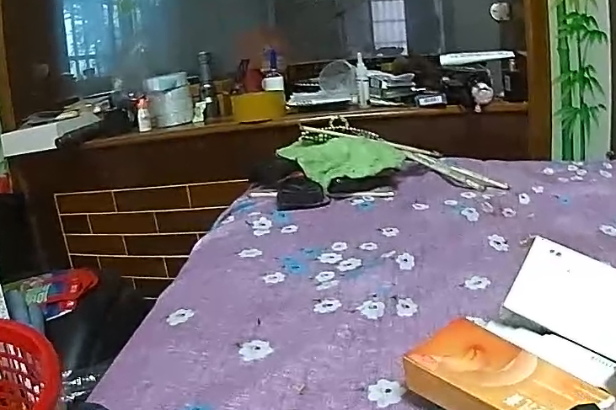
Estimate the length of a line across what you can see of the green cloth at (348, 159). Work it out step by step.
Real size ~ 14.5 cm
Edges: (299, 165), (402, 154)
Apparent size = sqrt((402 - 299)**2 + (165 - 154)**2) = 104 px
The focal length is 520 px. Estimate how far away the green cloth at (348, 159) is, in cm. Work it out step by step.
Distance = focal length * real size / apparent size = 520 * 14.5 / 104 = 72.5 cm
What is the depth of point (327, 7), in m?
1.058
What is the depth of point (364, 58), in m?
1.091
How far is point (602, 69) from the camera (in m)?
1.050
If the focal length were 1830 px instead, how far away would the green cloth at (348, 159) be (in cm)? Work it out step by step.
Distance = focal length * real size / apparent size = 1830 * 14.5 / 104 = 255.1 cm
